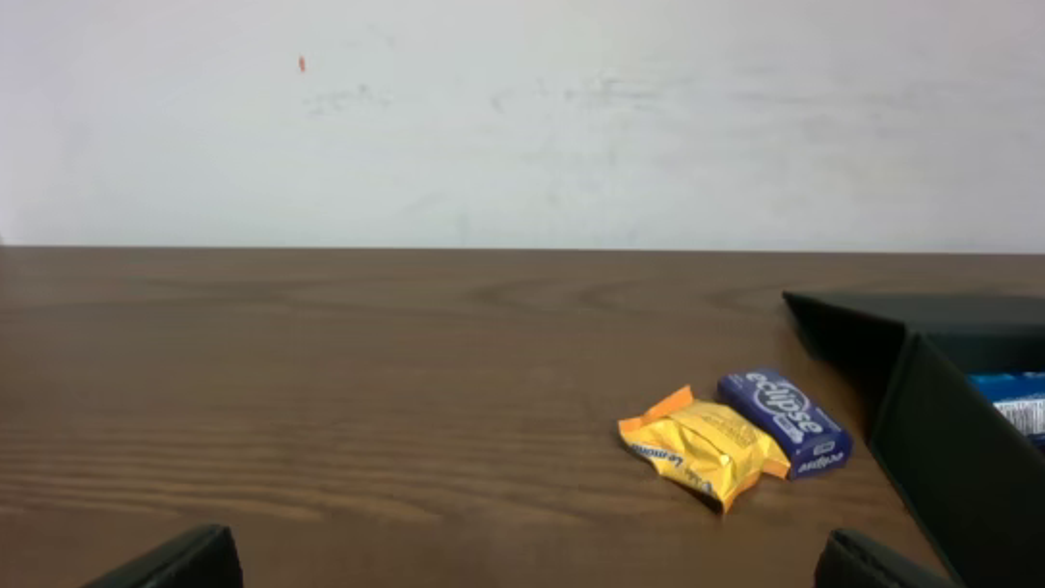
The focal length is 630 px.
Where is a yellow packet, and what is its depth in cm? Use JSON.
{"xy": [698, 442], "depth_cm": 33.2}
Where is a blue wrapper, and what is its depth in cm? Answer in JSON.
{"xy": [762, 396], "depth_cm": 36.8}
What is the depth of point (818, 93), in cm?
53.8
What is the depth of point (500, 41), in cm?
52.2
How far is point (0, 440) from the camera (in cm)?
36.9
